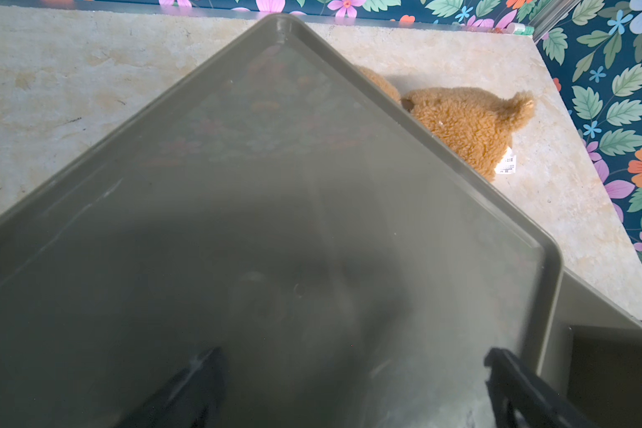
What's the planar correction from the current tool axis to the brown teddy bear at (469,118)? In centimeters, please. 10.9 centimeters right, then 3.5 centimeters up
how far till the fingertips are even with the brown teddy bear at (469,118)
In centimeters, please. 22.5 centimeters
